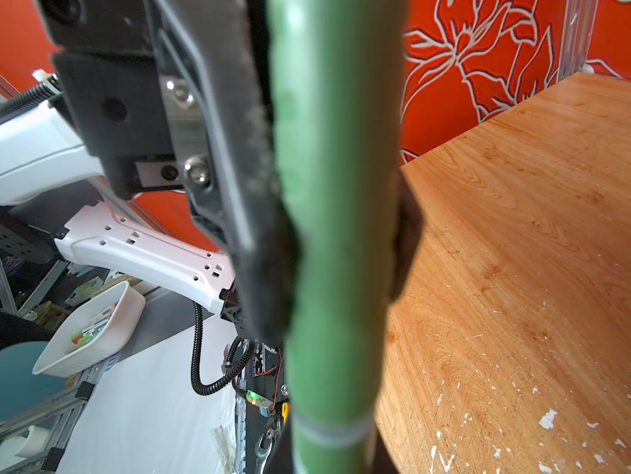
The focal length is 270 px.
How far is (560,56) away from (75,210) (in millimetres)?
932

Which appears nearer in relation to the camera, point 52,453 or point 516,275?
point 516,275

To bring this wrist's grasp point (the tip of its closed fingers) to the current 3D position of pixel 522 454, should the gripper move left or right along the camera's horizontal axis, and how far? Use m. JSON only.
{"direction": "right", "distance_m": 0.193}

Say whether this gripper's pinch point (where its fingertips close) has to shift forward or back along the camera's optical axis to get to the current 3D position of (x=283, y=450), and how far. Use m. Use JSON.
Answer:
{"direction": "back", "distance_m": 0.032}

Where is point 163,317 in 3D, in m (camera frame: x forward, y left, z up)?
(0.655, 0.357, -0.177)

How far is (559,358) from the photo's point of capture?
0.902ft

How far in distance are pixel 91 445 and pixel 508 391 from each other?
673mm

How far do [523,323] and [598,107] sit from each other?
1.489 feet

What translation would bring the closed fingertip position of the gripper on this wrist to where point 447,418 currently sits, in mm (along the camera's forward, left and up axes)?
(194, -141, -138)

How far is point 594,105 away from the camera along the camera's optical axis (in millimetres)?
468

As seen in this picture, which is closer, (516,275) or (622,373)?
(622,373)

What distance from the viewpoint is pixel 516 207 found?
411mm

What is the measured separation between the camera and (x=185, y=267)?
34.5 centimetres

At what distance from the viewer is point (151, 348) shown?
1.979 ft

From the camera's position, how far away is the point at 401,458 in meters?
0.288

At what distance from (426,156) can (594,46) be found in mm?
398

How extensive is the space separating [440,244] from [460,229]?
4.1 centimetres

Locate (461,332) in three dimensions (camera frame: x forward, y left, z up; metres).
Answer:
(0.337, -0.191, -0.116)

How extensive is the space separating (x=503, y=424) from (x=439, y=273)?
0.185m

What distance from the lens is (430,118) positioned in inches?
23.95

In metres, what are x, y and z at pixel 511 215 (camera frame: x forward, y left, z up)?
(0.407, -0.315, 0.033)

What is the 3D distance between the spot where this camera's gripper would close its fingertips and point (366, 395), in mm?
46

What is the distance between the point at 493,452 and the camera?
0.257 metres

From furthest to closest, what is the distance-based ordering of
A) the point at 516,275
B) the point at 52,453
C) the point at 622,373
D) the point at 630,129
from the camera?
the point at 52,453, the point at 630,129, the point at 516,275, the point at 622,373

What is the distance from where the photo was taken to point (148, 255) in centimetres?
33.4

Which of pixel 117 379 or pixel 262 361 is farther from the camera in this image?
pixel 117 379

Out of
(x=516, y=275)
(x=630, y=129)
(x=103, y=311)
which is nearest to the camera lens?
(x=516, y=275)
